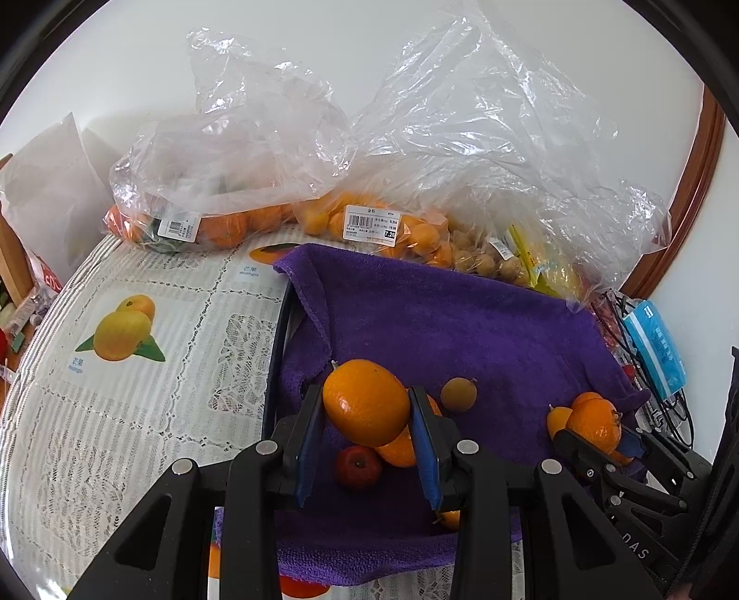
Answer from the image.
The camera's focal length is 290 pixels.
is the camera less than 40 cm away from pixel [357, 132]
Yes.
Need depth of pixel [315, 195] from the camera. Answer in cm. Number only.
16
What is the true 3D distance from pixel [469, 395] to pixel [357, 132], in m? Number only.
0.19
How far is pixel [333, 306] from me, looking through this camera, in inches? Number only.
9
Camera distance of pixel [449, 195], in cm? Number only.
26
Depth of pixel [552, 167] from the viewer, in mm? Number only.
113
